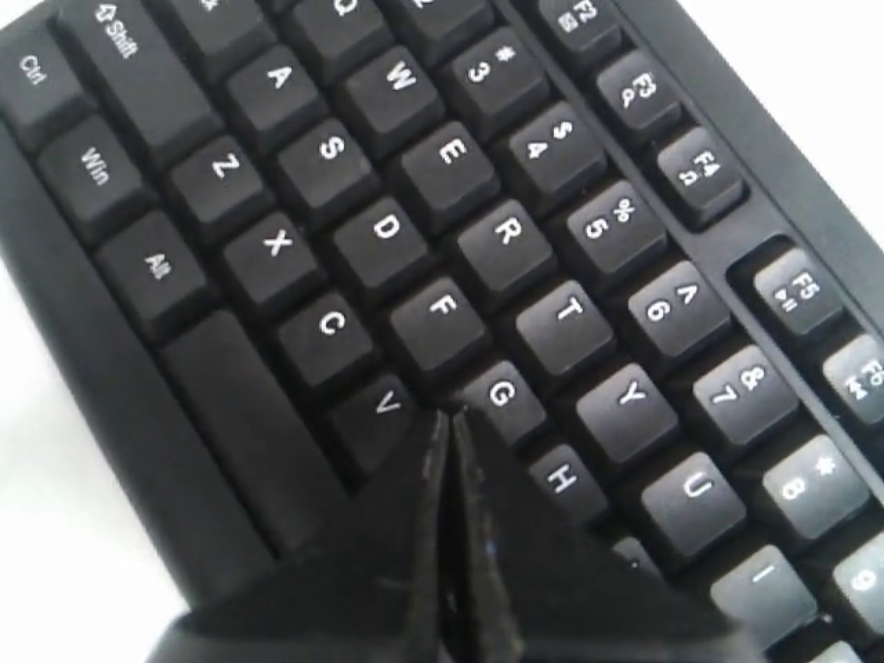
Measured along the approach axis, the fingertips are short of the keyboard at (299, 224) by 2.9 cm.
With respect to the gripper tips, the lateral displacement of the keyboard is 2.9 cm left.
On the wrist cam picture, the keyboard is away from where the fingers aim, vertically, by 4.2 cm up.
